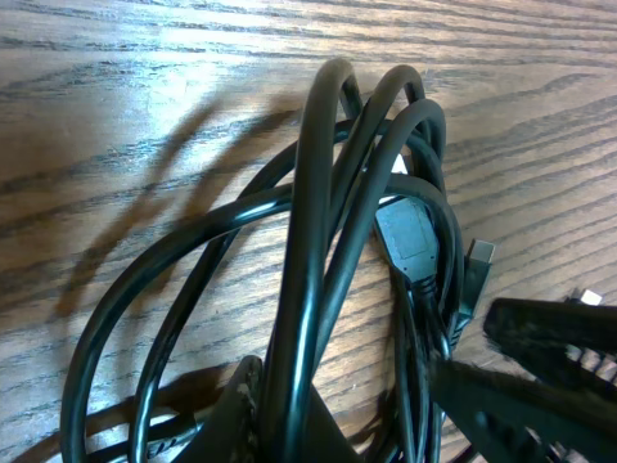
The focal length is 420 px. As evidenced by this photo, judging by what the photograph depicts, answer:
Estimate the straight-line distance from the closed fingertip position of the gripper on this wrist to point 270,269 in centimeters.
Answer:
3.6

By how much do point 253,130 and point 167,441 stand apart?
3.52 inches

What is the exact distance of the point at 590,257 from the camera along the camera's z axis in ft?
0.69

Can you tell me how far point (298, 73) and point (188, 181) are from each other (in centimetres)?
4.3

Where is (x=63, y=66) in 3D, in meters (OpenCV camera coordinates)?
(-0.054, -0.036, 0.087)

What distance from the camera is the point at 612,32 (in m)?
0.18

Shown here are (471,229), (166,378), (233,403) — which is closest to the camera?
(233,403)

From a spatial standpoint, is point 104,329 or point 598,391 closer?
point 104,329

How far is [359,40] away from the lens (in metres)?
0.12

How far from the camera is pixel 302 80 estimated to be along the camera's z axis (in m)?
0.12

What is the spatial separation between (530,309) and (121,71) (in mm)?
135

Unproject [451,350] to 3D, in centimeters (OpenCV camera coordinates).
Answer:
(5.3, 4.5, 16.0)

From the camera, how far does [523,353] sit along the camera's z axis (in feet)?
0.47

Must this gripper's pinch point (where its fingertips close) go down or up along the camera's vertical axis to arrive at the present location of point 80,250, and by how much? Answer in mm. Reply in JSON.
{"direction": "up", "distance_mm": 29}

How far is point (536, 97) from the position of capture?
166 mm

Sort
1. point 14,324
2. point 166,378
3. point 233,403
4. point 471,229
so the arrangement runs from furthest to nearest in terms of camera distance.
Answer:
point 471,229 > point 166,378 > point 14,324 > point 233,403

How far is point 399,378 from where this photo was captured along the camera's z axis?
15.1cm

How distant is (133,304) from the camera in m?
0.10

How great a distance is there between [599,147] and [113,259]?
20.5 cm

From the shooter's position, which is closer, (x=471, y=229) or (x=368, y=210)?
(x=368, y=210)

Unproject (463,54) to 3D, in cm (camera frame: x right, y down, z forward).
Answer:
(5.1, -5.9, 14.3)

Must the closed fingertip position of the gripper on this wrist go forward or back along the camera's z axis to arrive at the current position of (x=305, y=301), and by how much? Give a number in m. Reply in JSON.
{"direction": "back", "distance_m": 0.034}

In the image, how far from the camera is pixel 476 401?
11.5 centimetres

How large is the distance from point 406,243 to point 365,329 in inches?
1.38

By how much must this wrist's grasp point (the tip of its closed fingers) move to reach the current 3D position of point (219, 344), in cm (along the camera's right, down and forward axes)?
(-1.8, -0.1, 2.4)

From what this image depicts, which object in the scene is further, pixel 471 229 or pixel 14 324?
pixel 471 229
